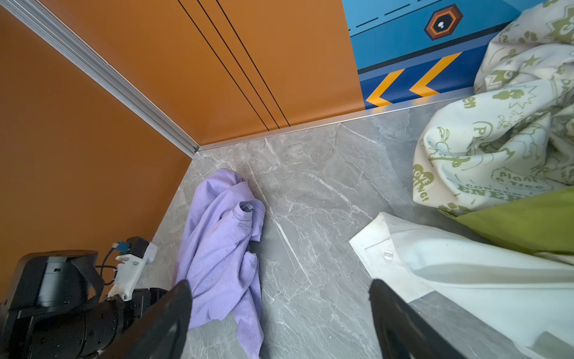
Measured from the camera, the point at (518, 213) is 7.2 inches away.
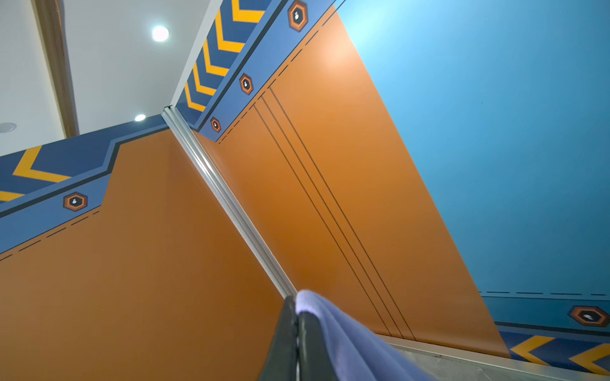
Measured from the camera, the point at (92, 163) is 23.1 inches away.
